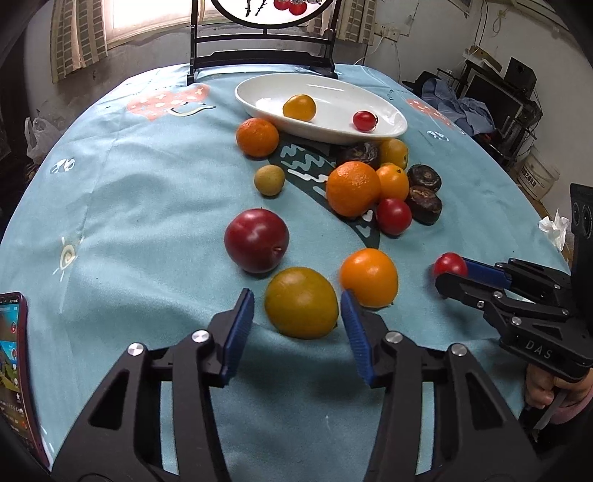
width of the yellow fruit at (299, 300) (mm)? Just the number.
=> 37
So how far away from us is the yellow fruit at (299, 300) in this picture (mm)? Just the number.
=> 106
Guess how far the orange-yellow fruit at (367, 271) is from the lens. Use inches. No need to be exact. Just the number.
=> 5
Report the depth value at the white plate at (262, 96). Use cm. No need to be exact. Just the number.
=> 31
